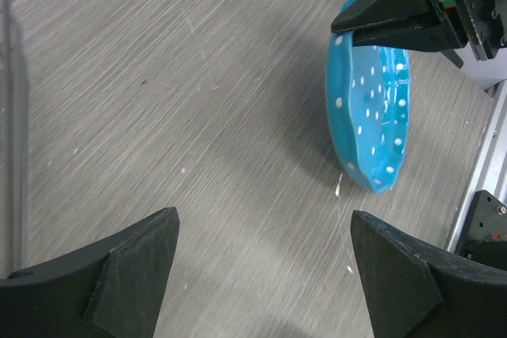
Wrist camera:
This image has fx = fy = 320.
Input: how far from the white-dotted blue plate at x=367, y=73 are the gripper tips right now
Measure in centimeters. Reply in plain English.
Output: Distance is 23.4 cm.
